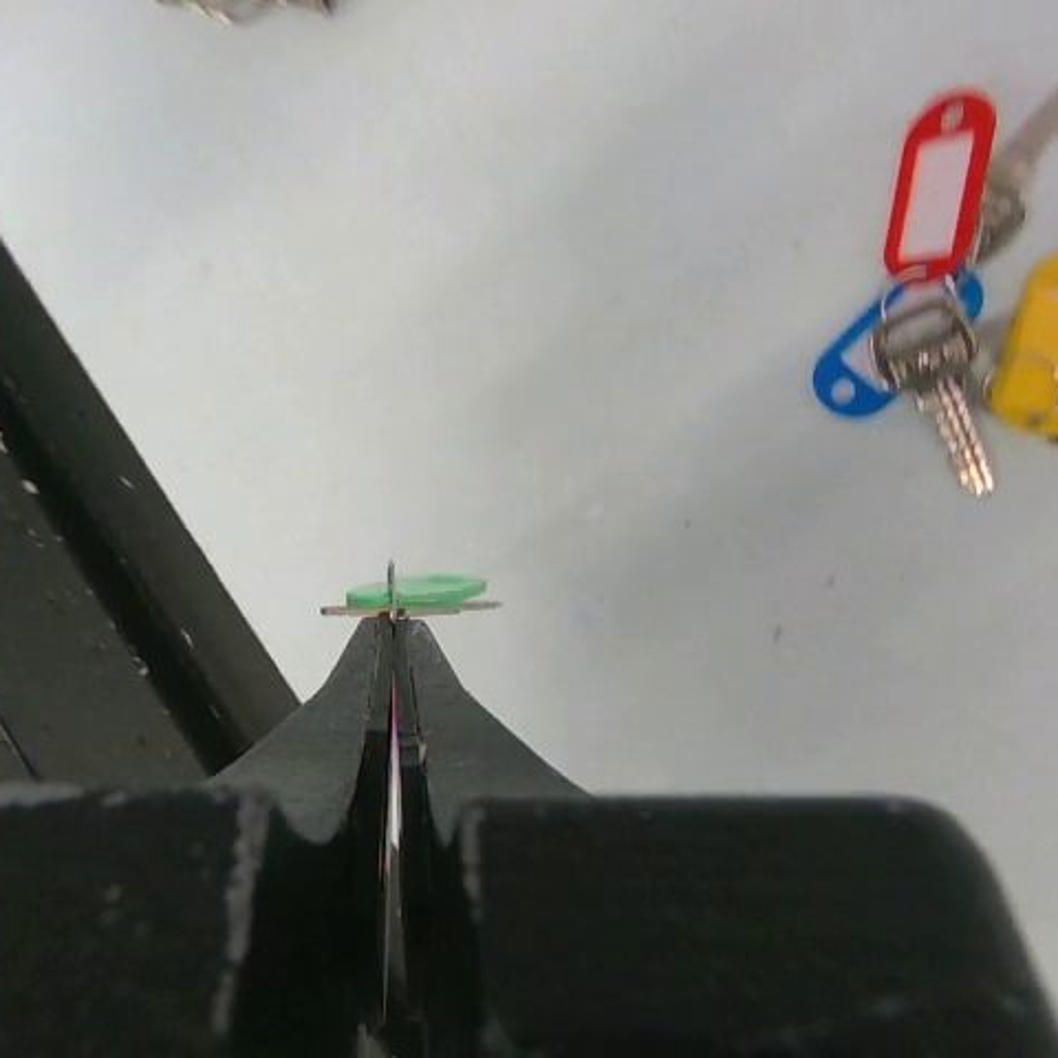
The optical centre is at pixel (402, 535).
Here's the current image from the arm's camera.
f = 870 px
Estimate where the tag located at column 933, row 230 is relative to the camera in 3D, returning x, y, z in cm with axes x right, y down, z forward. Answer: (13.6, -7.8, 21.8)
Roughly where is the yellow-tagged key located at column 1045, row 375 relative to the camera, in cm? Use x right, y down, z forward for the axes and give x, y, z. Answer: (16.3, -4.0, 21.5)
